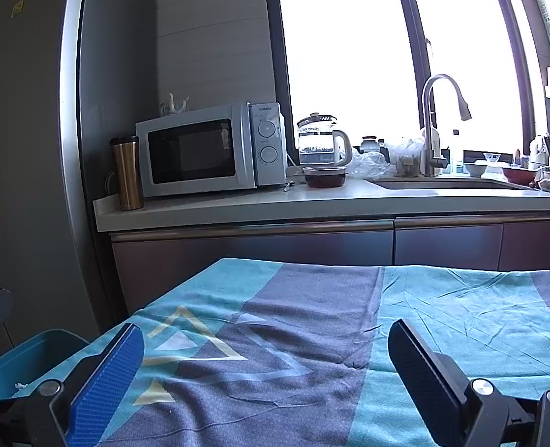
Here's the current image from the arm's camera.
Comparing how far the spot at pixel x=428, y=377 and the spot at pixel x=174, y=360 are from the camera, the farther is the spot at pixel x=174, y=360.
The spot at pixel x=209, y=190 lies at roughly 86.6 cm from the camera.
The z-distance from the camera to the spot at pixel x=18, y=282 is 67.1 cm.
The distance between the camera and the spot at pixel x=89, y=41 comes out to 63.6 cm.
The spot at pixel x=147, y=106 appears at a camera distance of 105.8 cm.
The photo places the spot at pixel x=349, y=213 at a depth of 67.5 cm.
